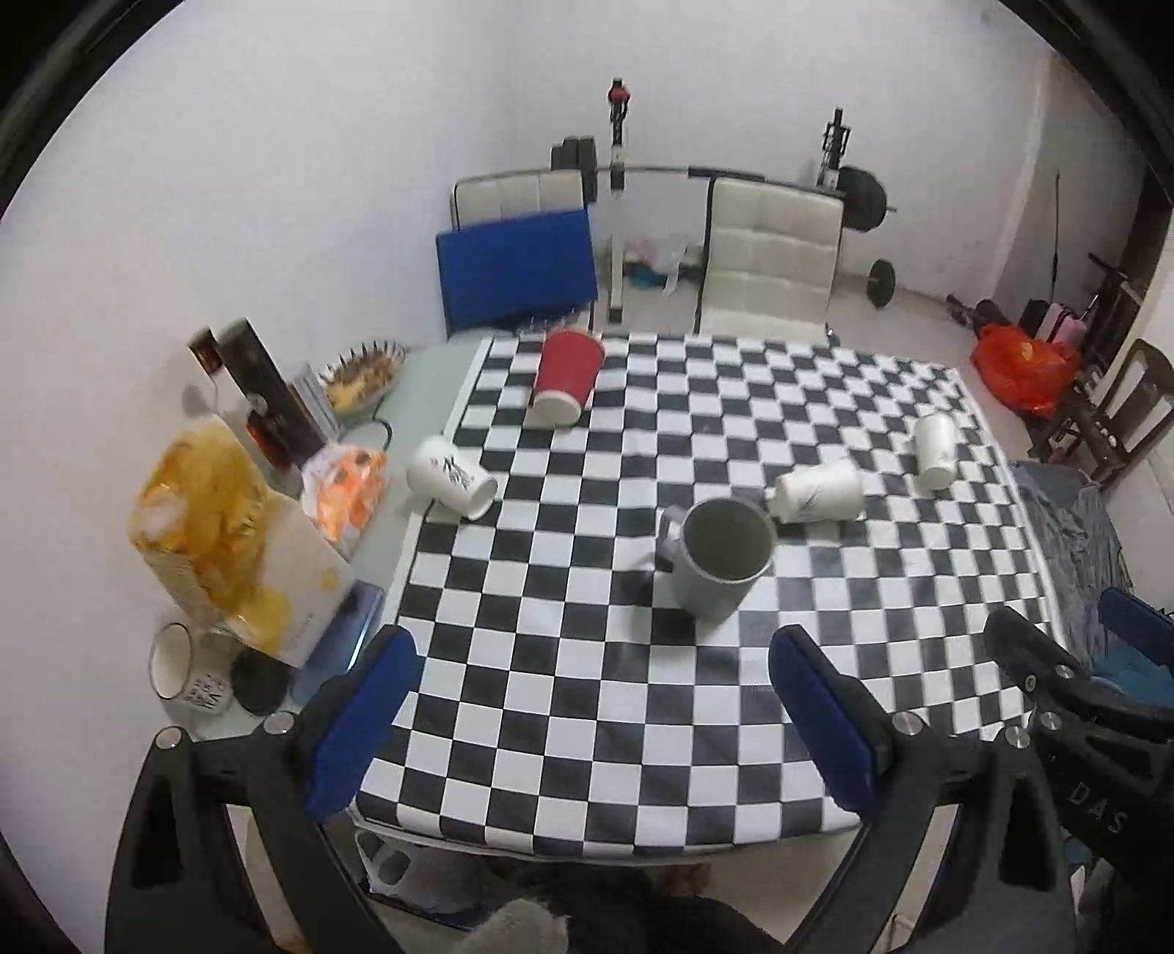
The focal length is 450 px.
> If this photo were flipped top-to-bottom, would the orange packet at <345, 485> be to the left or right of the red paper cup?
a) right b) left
b)
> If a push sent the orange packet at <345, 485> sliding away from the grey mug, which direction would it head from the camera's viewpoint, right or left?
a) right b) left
b)
